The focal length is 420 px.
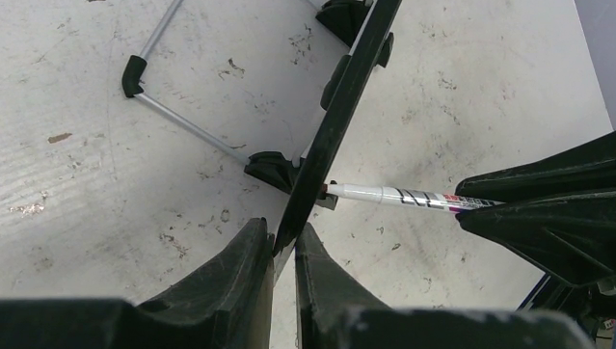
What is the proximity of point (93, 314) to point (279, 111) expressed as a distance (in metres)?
0.294

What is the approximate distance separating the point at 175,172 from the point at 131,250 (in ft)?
0.184

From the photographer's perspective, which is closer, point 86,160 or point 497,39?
point 86,160

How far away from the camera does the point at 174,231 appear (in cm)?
26.6

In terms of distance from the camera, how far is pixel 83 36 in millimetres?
247

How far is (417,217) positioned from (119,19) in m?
0.294

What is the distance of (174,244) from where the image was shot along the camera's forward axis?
0.265 metres

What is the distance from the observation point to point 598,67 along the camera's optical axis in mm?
712

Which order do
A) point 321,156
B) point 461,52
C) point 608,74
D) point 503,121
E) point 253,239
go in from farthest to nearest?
1. point 608,74
2. point 503,121
3. point 461,52
4. point 321,156
5. point 253,239

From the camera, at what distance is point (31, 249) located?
0.725 feet

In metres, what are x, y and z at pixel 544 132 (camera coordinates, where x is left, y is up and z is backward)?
(-0.305, 0.054, -0.545)

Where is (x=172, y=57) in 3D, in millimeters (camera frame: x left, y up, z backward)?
(91, 78, -277)

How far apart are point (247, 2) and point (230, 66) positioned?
5.4cm

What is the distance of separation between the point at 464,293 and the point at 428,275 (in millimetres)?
57

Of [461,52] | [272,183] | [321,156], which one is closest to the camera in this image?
[321,156]

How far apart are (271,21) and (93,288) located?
226mm

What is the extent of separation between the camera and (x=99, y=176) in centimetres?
24.4

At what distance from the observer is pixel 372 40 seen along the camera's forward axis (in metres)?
0.154

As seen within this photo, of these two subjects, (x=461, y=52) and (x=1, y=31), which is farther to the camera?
(x=461, y=52)

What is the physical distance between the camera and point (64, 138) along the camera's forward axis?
0.236 metres

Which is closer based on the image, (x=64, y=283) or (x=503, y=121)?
(x=64, y=283)

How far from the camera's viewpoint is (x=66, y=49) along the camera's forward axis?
0.241 m

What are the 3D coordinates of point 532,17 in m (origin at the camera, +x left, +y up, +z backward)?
(-0.296, 0.206, -0.556)
